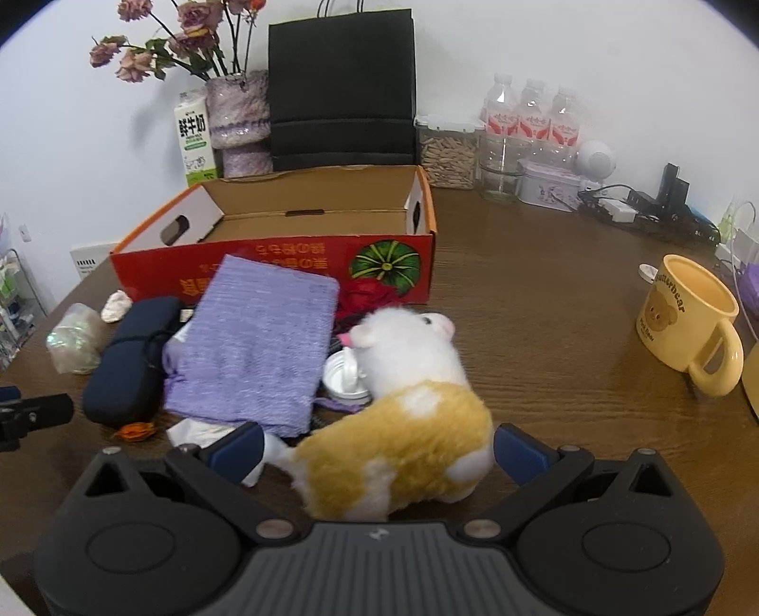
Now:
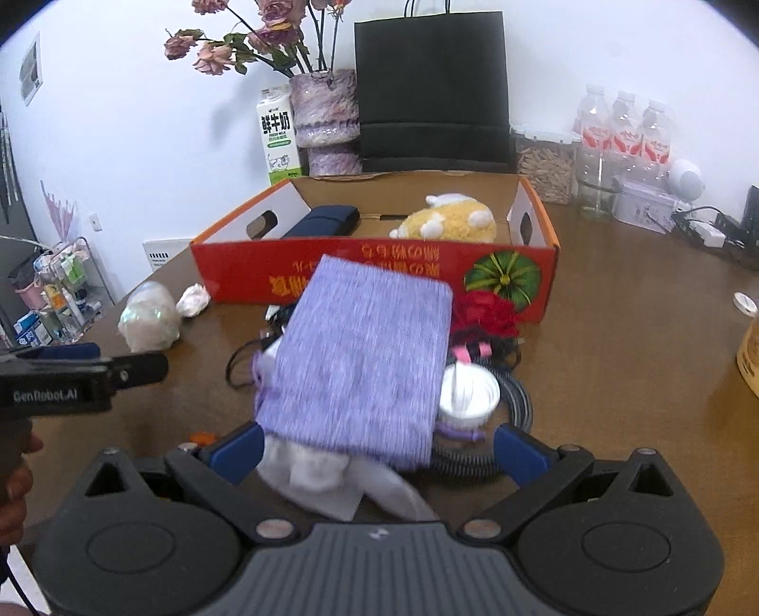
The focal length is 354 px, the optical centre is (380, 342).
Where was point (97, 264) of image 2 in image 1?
[27, 275]
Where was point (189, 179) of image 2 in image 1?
[113, 184]
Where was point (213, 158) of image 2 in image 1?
[134, 161]
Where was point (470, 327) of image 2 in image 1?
[355, 312]
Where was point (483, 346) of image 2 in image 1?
hidden
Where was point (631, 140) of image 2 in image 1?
[537, 125]
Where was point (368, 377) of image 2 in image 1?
[258, 362]
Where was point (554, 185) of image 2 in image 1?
[458, 172]
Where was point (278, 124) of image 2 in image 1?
[194, 127]
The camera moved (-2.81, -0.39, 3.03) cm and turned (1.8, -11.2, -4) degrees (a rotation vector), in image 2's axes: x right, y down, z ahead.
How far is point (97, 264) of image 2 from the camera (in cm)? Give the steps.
In image 1: (27, 275)
Lens distortion: too large to triangulate
Estimated depth ≈ 132.1 cm
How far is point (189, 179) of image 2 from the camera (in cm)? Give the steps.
In image 1: (113, 184)
Lens distortion: too large to triangulate
Estimated depth ≈ 85.3 cm
